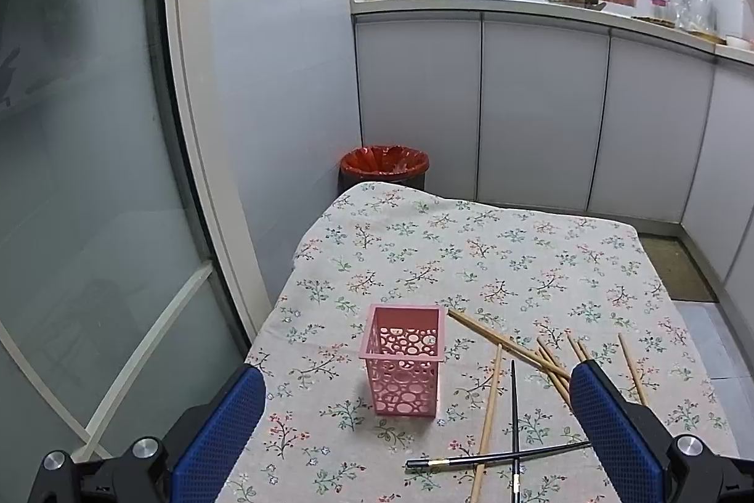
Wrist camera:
Operator: The wooden stick at pixel x=491, y=395 — depth?
[a] 0.047 m
[b] 0.402 m
[c] 0.096 m
[d] 0.196 m
Robot: b
Operator: Quick check: width of the pink basket at pixel x=402, y=339?
[a] 0.537 m
[b] 0.137 m
[c] 0.069 m
[d] 0.271 m
Robot: c
Operator: Distance of the black chopstick at pixel x=515, y=440 from the lens?
[a] 0.354 m
[b] 0.182 m
Robot: a
